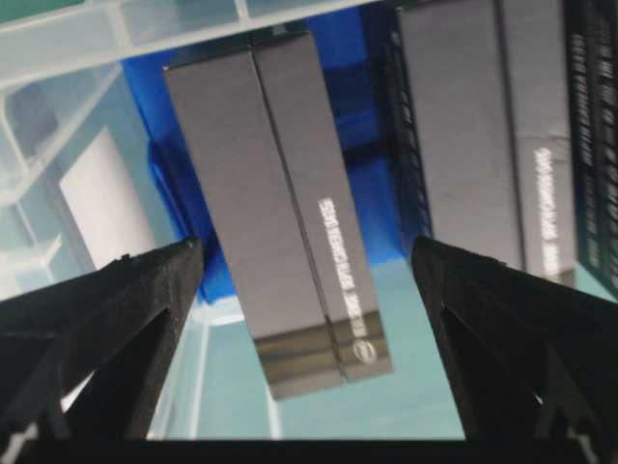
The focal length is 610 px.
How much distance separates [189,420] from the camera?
26.9 centimetres

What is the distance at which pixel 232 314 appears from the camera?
33.7 cm

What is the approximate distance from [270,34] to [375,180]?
0.127 meters

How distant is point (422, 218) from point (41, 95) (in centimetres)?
14.5

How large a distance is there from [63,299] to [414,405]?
0.571 feet

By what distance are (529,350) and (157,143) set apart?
0.732 ft

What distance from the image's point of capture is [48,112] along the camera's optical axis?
0.601ft

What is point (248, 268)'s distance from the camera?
0.760 ft

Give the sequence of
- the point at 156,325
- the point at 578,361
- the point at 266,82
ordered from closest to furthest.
the point at 578,361 < the point at 156,325 < the point at 266,82

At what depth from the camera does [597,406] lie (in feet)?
0.279

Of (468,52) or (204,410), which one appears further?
(204,410)

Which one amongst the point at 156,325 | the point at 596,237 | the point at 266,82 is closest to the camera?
the point at 156,325

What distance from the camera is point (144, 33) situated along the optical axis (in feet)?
0.467

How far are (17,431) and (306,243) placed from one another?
151mm

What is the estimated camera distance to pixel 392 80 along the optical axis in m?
0.236

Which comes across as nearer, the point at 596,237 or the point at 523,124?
the point at 523,124

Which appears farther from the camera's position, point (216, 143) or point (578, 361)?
point (216, 143)

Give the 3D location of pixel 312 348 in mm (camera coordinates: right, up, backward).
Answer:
(5, -49, -247)

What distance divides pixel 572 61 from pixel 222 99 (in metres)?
0.140

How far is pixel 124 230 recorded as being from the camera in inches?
9.05

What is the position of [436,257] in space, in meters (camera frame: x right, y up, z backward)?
(0.032, -0.007, -0.143)

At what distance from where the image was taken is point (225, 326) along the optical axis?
0.333 meters

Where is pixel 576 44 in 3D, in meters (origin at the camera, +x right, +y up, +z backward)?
(0.106, 0.070, -0.234)
